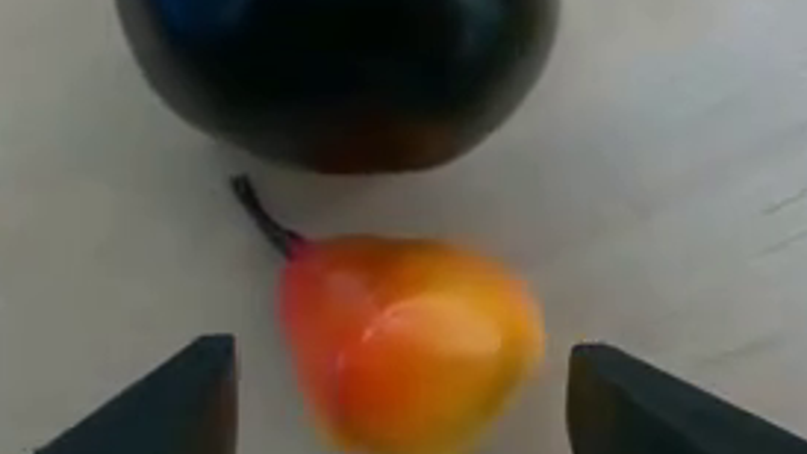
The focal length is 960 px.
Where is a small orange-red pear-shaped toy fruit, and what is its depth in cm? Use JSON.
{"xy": [404, 343], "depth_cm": 11.3}
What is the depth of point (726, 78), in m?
0.137
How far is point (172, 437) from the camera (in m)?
0.079
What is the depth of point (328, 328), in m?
0.117
